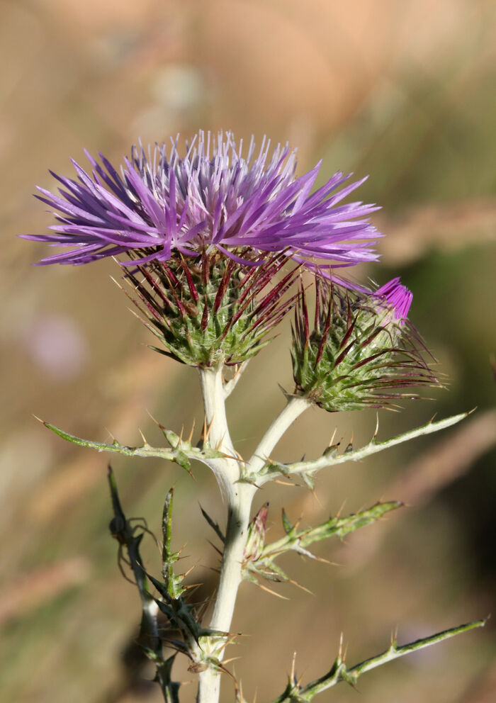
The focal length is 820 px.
what is distance of the pale green stem at 276,432 to the camera
In centimeters, please.
about 9.4 cm
The purple floret at 207,208: how long, in centimeters?
about 3.8 cm
From this vantage point, how far off is the small purple floret on bud at 396,298, in centimeters?
about 9.7 cm
